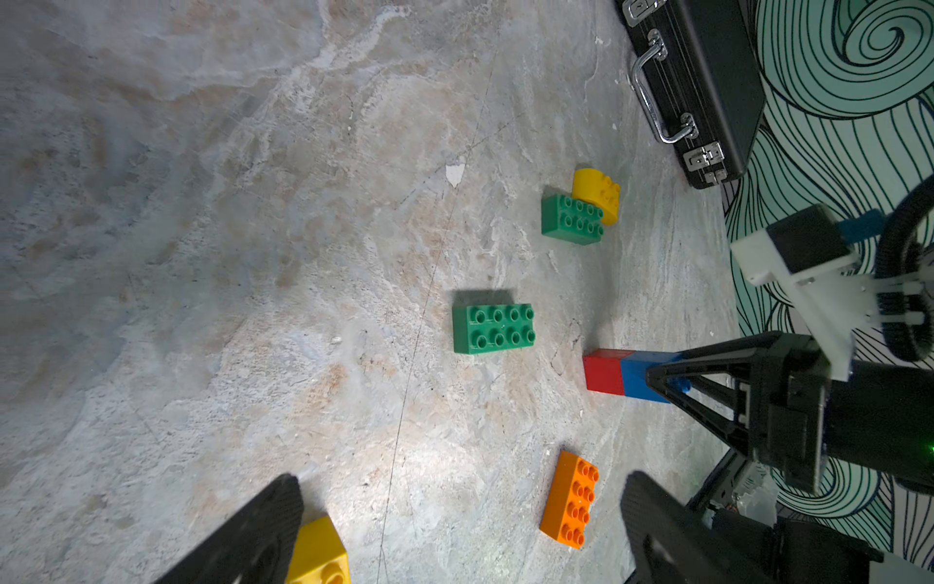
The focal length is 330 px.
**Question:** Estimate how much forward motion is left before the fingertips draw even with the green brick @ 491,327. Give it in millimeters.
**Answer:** 141 millimeters.

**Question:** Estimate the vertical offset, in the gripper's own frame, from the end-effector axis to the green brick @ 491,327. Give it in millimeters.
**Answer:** Down: 37 millimeters.

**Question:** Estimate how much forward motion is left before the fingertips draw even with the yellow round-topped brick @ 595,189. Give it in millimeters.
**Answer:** 272 millimeters.

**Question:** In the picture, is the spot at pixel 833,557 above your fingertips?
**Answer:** No.

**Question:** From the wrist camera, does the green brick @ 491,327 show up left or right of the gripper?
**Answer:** Right.

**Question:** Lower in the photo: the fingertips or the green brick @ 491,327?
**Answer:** The fingertips.

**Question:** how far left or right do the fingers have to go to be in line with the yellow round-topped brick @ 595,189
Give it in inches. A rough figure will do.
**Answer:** Right: 5 inches.

